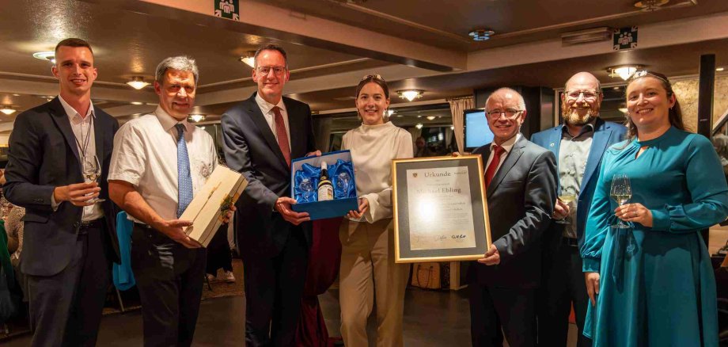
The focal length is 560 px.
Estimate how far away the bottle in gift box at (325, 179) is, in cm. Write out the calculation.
Edges: (323, 161), (325, 201)
Actual span ~ 18.5 cm
Apparent span = sqrt((325 - 323)**2 + (201 - 161)**2) = 40 px
Depth = focal length * actual span / apparent span = 560 * 18.5 / 40 = 259.0 cm
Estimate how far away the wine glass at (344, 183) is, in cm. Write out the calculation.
Edges: (343, 172), (342, 198)
Actual span ~ 12.6 cm
Apparent span = sqrt((343 - 342)**2 + (198 - 172)**2) = 26 px
Depth = focal length * actual span / apparent span = 560 * 12.6 / 26 = 271.4 cm
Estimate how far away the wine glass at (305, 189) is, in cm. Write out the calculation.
Edges: (306, 178), (307, 202)
Actual span ~ 11.2 cm
Apparent span = sqrt((307 - 306)**2 + (202 - 178)**2) = 24 px
Depth = focal length * actual span / apparent span = 560 * 11.2 / 24 = 261.3 cm
